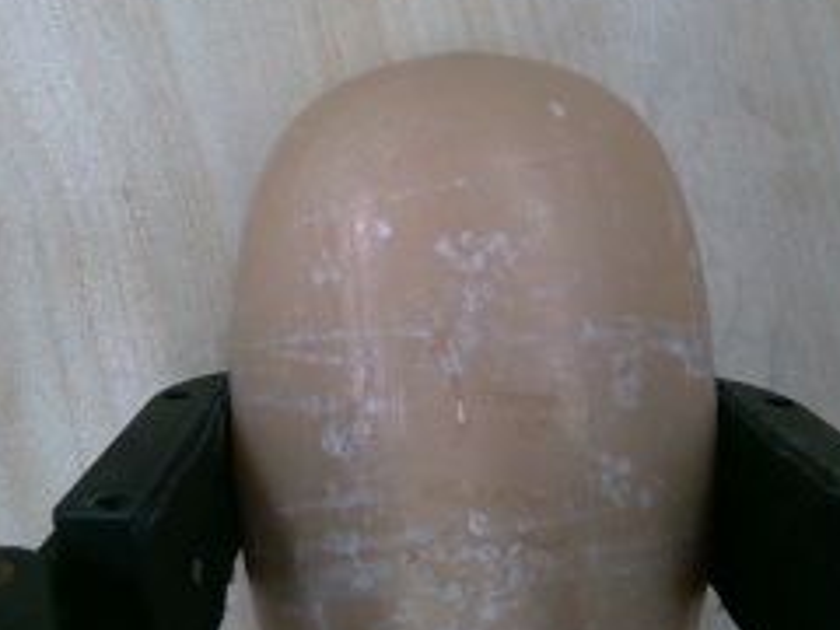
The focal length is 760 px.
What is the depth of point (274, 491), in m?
0.075
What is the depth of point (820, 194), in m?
0.107
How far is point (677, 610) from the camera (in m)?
0.077
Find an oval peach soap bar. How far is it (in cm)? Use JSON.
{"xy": [477, 404], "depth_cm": 6.9}
